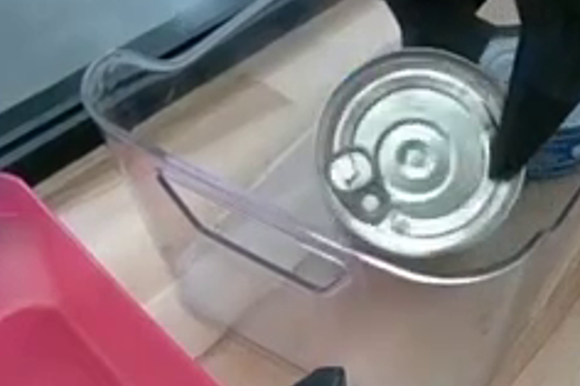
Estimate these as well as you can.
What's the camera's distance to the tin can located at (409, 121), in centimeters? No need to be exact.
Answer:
32 centimeters
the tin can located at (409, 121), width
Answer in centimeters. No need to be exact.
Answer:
7 centimeters
